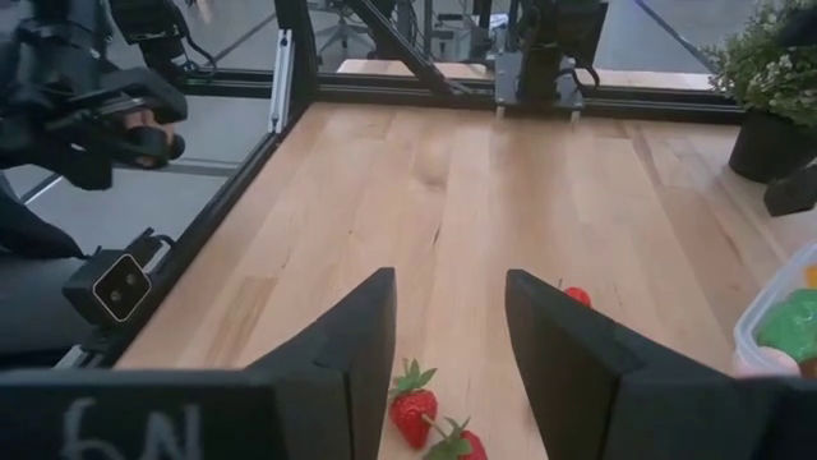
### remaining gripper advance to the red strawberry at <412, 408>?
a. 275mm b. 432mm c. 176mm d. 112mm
d

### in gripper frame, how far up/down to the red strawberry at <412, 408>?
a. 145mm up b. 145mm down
b

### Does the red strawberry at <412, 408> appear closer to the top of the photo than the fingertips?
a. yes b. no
b

